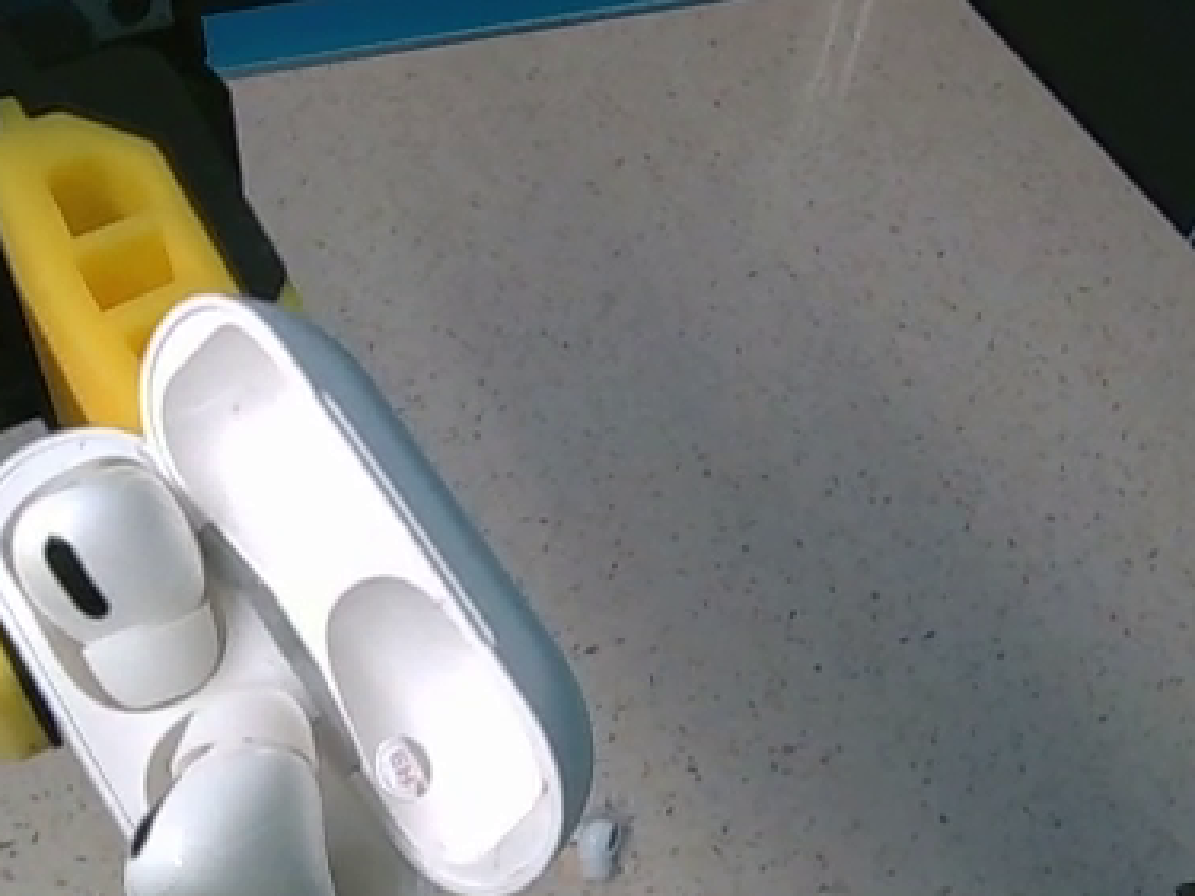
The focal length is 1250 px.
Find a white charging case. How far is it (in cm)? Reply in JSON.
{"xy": [364, 604], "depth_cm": 10.8}
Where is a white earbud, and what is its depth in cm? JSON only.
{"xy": [103, 550], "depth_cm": 10.7}
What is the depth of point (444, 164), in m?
0.66
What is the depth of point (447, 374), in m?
0.58
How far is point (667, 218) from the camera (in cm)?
65.2
